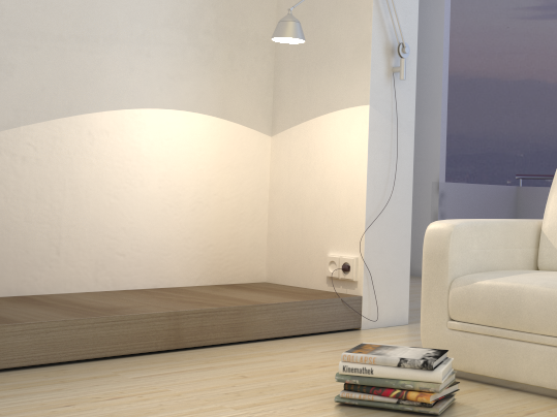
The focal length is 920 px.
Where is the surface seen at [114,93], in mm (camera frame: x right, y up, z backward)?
(-762, 537, -4287)

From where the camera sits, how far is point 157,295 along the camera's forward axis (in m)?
4.19

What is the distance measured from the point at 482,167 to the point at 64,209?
725 centimetres

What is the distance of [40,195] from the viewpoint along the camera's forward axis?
407 cm

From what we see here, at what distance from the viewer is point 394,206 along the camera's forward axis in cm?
457

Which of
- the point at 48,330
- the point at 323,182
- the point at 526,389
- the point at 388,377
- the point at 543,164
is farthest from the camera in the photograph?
the point at 543,164

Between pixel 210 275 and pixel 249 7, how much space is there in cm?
141

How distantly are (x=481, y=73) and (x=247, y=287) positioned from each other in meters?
6.71

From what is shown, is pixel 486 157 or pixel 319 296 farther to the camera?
pixel 486 157

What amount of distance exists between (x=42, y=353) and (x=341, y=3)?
7.49 feet

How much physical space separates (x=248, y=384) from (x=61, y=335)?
73cm

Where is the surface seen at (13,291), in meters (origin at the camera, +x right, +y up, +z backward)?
(-1.12, -0.35, -4.01)

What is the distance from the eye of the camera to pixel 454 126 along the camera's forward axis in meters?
10.6

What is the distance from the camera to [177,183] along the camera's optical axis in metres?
4.55

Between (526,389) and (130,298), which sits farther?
(130,298)

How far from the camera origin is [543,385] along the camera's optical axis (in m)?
3.05

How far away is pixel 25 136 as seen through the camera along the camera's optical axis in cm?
401

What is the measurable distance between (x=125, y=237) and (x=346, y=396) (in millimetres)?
1832

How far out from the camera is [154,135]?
14.6 ft

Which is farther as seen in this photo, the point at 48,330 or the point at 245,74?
the point at 245,74

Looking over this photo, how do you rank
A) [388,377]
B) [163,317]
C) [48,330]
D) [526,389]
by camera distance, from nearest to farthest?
[388,377], [526,389], [48,330], [163,317]

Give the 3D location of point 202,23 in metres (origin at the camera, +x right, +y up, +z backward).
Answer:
(-0.39, 0.94, -4.60)

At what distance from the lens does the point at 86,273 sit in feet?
13.9
